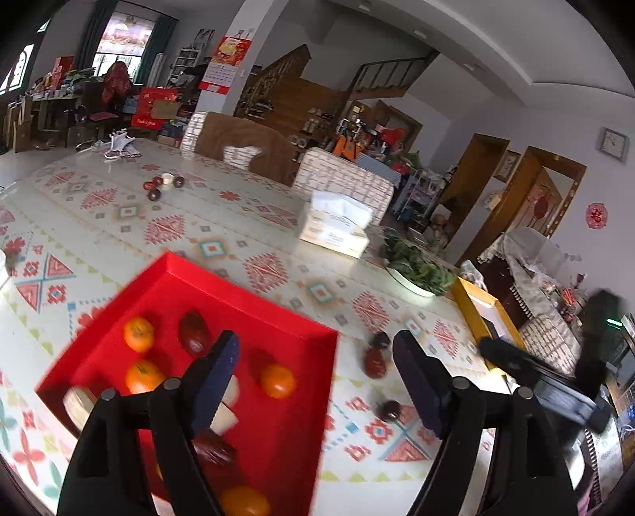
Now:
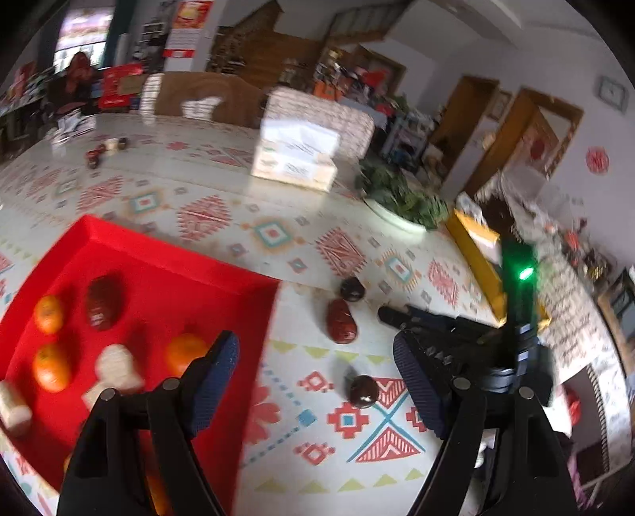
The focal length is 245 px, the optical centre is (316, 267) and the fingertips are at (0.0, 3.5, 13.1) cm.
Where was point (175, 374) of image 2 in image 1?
[270, 394]
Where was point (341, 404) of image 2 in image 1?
[374, 420]
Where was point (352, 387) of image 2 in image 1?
[381, 409]
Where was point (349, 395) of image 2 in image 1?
[379, 415]
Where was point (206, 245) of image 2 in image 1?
[273, 297]
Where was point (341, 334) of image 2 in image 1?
[373, 372]
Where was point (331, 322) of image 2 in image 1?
[367, 363]
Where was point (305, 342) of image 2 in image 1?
[349, 376]
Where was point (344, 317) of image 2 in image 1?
[377, 360]
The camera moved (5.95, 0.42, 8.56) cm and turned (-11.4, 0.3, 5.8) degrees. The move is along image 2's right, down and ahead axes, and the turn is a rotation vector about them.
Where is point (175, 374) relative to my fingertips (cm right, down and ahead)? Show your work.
In image 1: (270, 394)
Lens distortion: too large to triangulate
Depth ~ 13.5 cm
Right of the camera ~ -9.6 cm
Down from the camera ~ 7.2 cm
Offset = (right, down, depth) - fingertips = (-9.6, 7.2, 13.5) - (0.0, 3.5, 13.1) = (-9.6, 3.7, 0.4) cm
Would the fingertips close on that exact spot? no
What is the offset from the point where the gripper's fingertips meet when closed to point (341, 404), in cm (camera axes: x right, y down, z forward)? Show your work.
In image 1: (374, 420)
Lens distortion: too large to triangulate
Depth ~ 18.0 cm
Right of the camera ~ 2.0 cm
Down from the camera ~ 11.4 cm
Offset = (right, down, depth) - fingertips = (2.0, 11.4, 18.0) - (0.0, 3.5, 13.1) = (2.0, 7.9, 4.9) cm
Would the fingertips close on that exact spot? no
